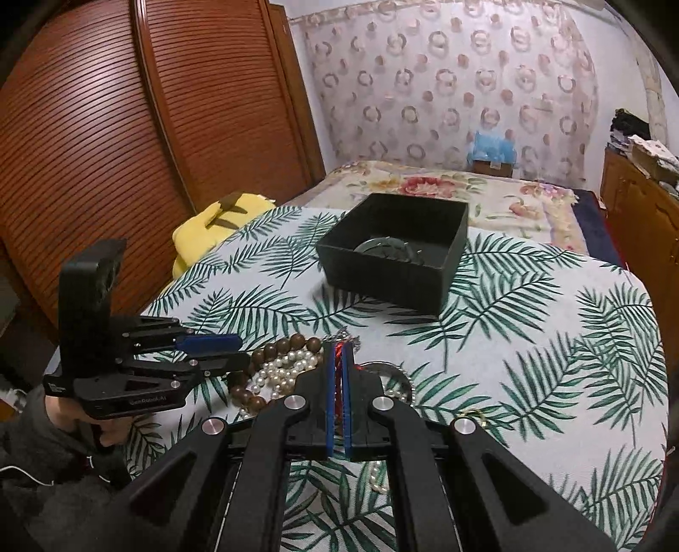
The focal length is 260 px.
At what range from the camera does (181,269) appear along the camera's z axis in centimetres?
62.3

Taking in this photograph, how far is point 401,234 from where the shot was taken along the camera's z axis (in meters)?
0.329

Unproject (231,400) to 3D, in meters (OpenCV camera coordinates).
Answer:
(-0.096, 0.102, 0.204)

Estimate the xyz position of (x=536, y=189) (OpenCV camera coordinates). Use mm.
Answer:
(955, -470, 928)

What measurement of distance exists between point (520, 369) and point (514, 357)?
0.013 metres

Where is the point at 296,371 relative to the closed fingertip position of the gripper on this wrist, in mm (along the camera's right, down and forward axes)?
(-33, 29, 63)

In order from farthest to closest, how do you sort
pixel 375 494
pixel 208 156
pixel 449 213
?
pixel 208 156
pixel 449 213
pixel 375 494

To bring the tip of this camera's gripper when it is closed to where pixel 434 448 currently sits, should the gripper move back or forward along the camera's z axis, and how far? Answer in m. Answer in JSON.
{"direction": "back", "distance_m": 0.065}

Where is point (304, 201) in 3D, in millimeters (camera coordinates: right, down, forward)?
(-147, -372, 1098)

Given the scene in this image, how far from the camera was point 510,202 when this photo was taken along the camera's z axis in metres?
0.896

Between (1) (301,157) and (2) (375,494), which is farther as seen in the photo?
(1) (301,157)

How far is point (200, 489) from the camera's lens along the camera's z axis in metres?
0.042

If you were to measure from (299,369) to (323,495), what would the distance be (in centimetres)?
9.9

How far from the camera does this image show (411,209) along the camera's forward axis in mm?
303

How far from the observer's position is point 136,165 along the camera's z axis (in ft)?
2.040

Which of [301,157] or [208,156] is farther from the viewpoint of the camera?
[301,157]

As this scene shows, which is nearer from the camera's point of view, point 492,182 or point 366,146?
point 492,182

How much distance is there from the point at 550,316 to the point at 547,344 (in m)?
0.034

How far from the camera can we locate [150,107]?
0.575 m

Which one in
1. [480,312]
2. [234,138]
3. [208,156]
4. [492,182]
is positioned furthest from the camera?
[492,182]

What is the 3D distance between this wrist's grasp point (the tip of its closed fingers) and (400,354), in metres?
0.096

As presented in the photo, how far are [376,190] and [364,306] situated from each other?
1.044 metres

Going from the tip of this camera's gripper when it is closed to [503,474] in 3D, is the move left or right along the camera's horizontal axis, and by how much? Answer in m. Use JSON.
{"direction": "right", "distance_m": 0.043}

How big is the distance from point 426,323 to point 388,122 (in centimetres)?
209.6

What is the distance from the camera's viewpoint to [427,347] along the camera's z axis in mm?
206

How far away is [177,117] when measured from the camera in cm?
66.1

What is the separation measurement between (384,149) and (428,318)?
213.4cm
